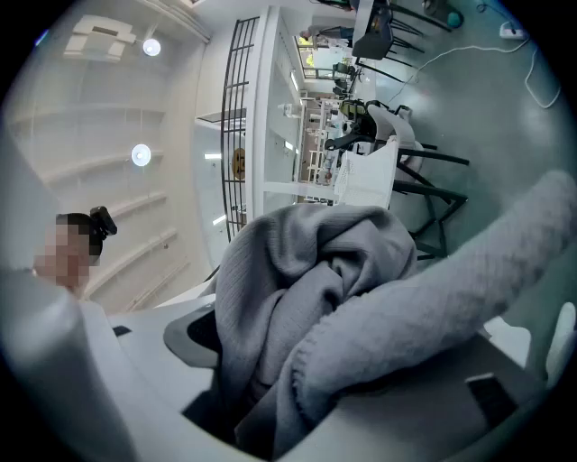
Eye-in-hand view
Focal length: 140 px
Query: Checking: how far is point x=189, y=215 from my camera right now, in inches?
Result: 167.5 inches
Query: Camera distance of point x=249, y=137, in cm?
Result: 276.4 centimetres
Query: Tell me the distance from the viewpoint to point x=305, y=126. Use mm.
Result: 2674 millimetres
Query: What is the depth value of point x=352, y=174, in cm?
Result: 60.4 centimetres
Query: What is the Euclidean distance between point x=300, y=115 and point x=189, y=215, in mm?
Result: 4654 millimetres
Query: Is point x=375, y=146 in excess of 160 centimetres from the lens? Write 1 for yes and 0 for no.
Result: 0
